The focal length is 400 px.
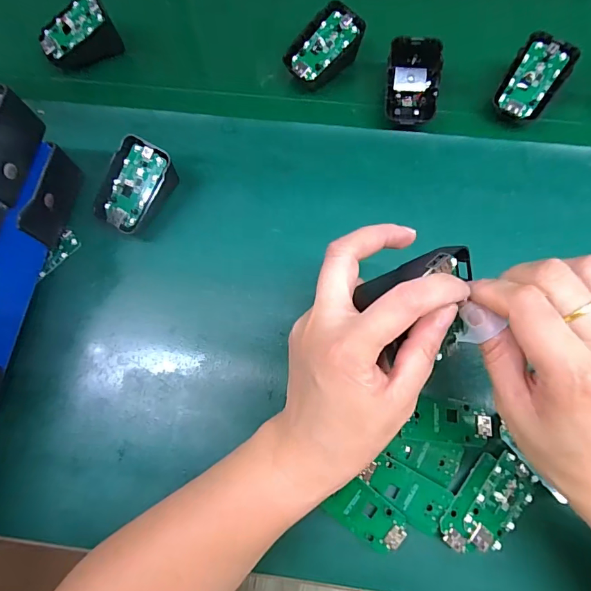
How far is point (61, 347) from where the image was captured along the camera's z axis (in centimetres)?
31.0

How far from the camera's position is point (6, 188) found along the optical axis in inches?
10.22

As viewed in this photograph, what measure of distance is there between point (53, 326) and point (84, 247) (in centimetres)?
6.7

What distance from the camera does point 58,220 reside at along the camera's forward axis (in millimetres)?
316

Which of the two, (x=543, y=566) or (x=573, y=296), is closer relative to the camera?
(x=573, y=296)

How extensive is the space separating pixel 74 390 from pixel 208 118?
0.248 meters

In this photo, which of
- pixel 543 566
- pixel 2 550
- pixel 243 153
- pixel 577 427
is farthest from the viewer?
pixel 2 550

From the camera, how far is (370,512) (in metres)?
0.272

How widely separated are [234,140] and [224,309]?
14.8 centimetres

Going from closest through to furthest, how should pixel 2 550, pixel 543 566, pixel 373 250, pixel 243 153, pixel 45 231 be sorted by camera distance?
pixel 373 250
pixel 543 566
pixel 45 231
pixel 243 153
pixel 2 550

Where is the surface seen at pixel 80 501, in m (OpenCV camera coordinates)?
(-0.148, 0.142, 0.279)

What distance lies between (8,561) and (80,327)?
21.67 inches

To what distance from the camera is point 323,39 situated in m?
0.349

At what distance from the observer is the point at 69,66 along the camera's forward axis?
14.63 inches

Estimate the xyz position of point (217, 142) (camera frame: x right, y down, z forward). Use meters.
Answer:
(-0.068, -0.132, 0.344)

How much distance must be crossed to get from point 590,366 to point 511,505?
159 mm

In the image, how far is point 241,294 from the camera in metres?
0.318

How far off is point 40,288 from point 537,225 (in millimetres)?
400

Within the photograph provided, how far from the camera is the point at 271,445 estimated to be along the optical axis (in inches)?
8.57

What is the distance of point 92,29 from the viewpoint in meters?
0.352

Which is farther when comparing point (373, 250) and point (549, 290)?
point (373, 250)

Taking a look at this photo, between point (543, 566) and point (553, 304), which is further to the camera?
point (543, 566)

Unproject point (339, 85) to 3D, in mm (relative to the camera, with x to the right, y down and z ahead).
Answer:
(42, -200, 381)
